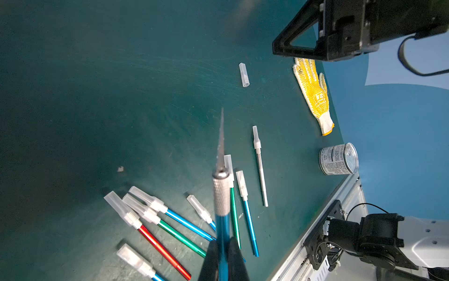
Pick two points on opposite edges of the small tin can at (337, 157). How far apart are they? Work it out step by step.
Real size ≈ 7.0 cm
Edge pixels: (336, 145), (340, 174)
Size in pixels = sqrt((340 - 336)^2 + (174 - 145)^2) = 29 px
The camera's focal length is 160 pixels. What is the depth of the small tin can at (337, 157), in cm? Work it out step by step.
Depth = focal length * real size / size in pixels = 160 * 7.0 / 29 = 38.6 cm
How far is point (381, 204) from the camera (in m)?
0.544
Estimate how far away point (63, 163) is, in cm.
14.9
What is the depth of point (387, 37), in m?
0.129
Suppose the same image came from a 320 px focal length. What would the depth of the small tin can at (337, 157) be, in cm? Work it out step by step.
Depth = focal length * real size / size in pixels = 320 * 7.0 / 29 = 77.2 cm
